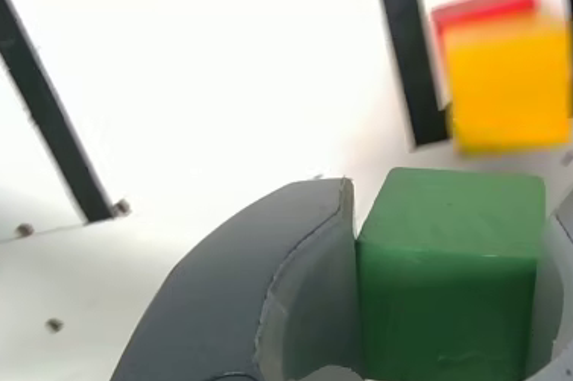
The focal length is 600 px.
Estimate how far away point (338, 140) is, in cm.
29.8
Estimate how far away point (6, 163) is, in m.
0.321
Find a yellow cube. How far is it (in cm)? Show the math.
Pixel: (509, 64)
Edges: (450, 89), (572, 78)
Apparent size = sqrt((572 - 450)**2 + (89 - 78)**2) = 122 px
Physical size ~ 4.0 cm
Distance = focal length * physical size / apparent size = 600 * 4.0 / 122 = 19.7 cm
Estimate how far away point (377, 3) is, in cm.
26.5
